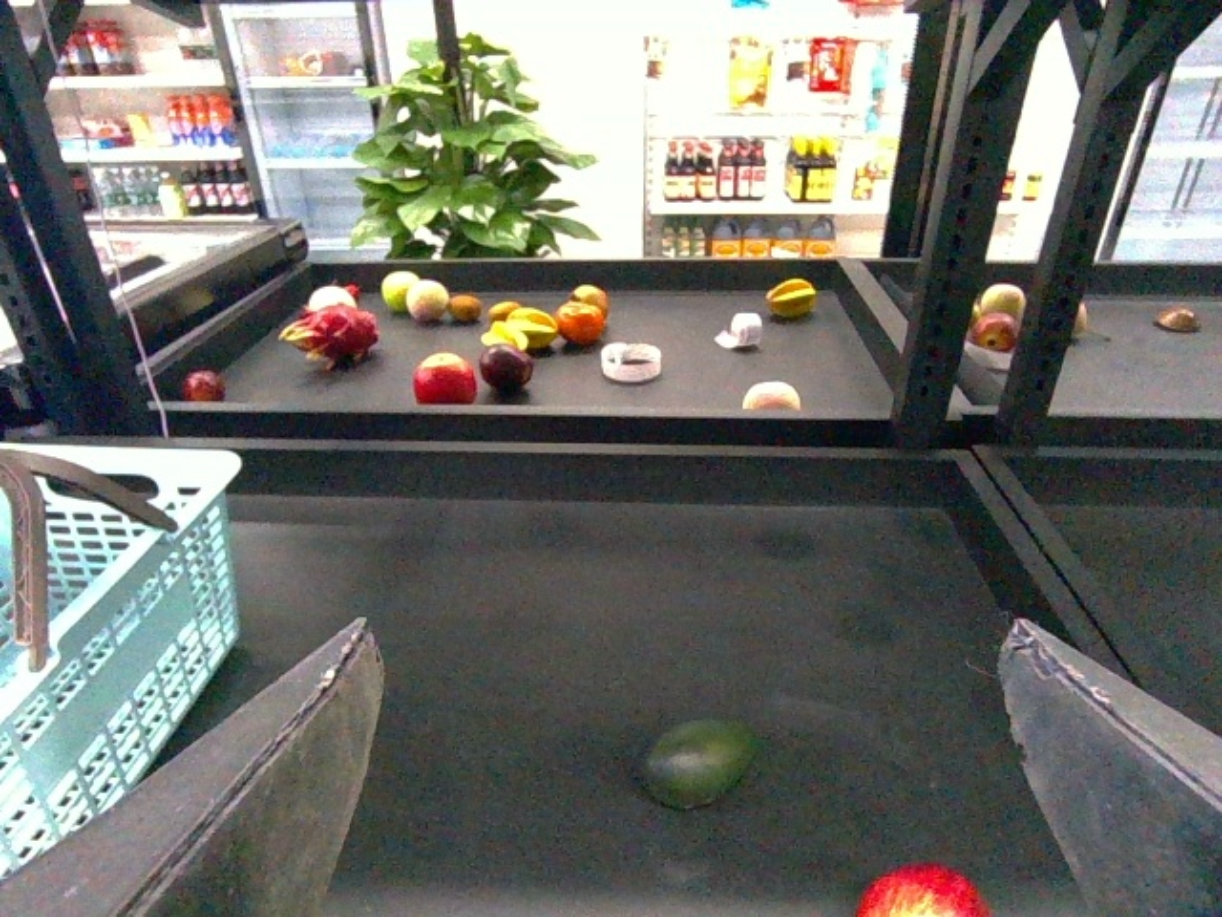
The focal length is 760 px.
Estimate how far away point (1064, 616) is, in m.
0.658
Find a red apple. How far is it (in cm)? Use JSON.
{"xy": [443, 381], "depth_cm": 110.3}
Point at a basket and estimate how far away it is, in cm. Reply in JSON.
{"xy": [142, 602], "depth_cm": 54.7}
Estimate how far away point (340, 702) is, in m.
0.085
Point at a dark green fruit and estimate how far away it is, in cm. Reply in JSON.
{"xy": [701, 755], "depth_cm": 55.4}
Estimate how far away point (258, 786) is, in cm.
7.1
